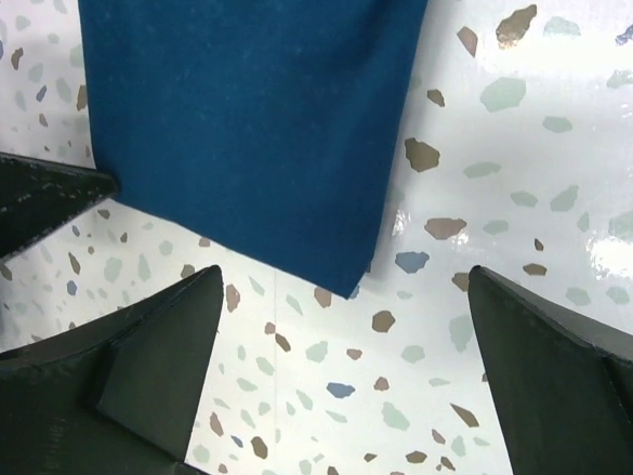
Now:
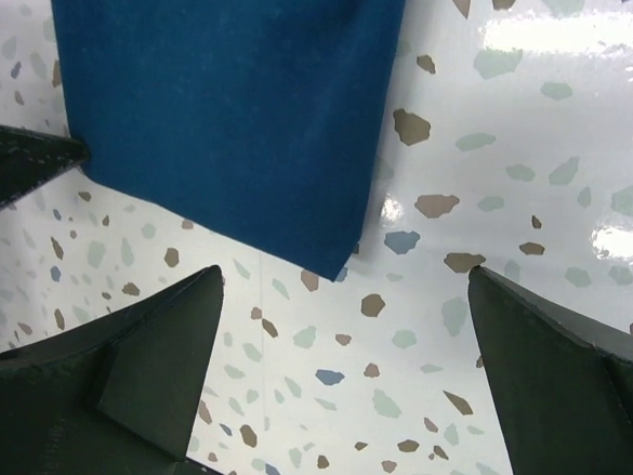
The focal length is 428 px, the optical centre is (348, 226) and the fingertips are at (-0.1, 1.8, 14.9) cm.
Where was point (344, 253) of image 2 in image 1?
[357, 271]
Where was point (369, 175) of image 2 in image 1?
[382, 199]
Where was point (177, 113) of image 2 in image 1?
[198, 137]
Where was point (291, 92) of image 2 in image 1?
[310, 122]
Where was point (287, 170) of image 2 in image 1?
[303, 193]
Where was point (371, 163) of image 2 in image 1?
[384, 187]
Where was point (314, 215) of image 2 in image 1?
[328, 236]
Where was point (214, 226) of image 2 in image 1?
[231, 244]
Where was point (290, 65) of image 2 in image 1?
[309, 98]
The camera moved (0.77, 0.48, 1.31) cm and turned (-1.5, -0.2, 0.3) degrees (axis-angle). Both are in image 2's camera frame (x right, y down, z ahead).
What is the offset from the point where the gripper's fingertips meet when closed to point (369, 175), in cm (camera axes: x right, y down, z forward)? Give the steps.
Match in image 1: (382, 199)
Lens distortion: small
Without the rotation = (382, 199) rotated by (1.5, 0.2, -0.3) degrees = (383, 188)
Shift in x = 383 - 369 = 14 px
Pixels from centre = 383 - 348 = 35 px
Depth = (focal length * move right - pixels from centre * move ahead) / shift = (428 * 0.77 - 35 * 1.31) / 14 = (329.56 - 45.85) / 14 = 283.71 / 14 = 20.3 cm
Right of the camera = (x - centre x) * depth / focal length = (369 - 348) * 20.3 / 428 = 1.0 cm
Down from the camera = (y - centre y) * depth / focal length = (175 - 226) * 20.3 / 428 = -2.4 cm
Offset = (right, down, depth) - fingertips = (1.0, -2.4, 20.3) - (-0.1, 1.8, 14.9) = (1.1, -4.2, 5.4) cm
Between the fingers? no
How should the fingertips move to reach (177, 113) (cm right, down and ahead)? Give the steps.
Match in image 1: (198, 137)
Lens distortion: small
Without the rotation = (198, 137) rotated by (1.5, 0.2, -0.3) degrees = (198, 126)
Shift in x = 198 - 177 = 21 px
Pixels from centre = 198 - 348 = -150 px
Depth = (focal length * move right - pixels from centre * move ahead) / shift = (428 * 0.77 - (-150) * 1.31) / 21 = (329.56 - (-196.5)) / 21 = 526.06 / 21 = 25.1 cm
Right of the camera: about -10.1 cm
Down from the camera: about -6.7 cm
Offset = (right, down, depth) - fingertips = (-10.1, -6.7, 25.1) - (-0.1, 1.8, 14.9) = (-10.0, -8.5, 10.2) cm
Between the fingers? no
